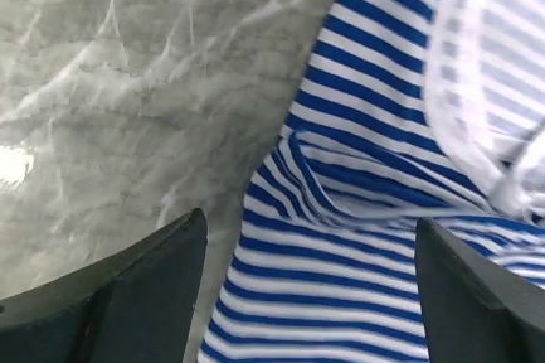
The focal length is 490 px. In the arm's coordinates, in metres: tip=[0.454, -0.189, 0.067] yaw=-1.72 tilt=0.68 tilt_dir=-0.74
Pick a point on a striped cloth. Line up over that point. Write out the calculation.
Striped cloth: pixel (505, 46)
Going straight down, the gripper lands at: (267, 181)
Error right in the image ≈ 0.113 m
Error up in the image ≈ 0.047 m
Image right, in the arm's axes = (cos(yaw), sin(yaw)) = (cos(-1.72), sin(-1.72)) = (-0.149, -0.989)
Image up, in the arm's axes = (-sin(yaw), cos(yaw)) = (0.989, -0.149)
Move = error right × image right + error up × image up = 0.113 × (-0.149, -0.989) + 0.047 × (0.989, -0.149) = (0.030, -0.119) m
Target = tip + move = (0.454, -0.189) + (0.030, -0.119) = (0.484, -0.308) m
Length of the move = √(0.030² + (-0.119)²) = 0.123 m
Lined up before the move (within 0.02 m)? 0.123 ≥ 0.02, so no
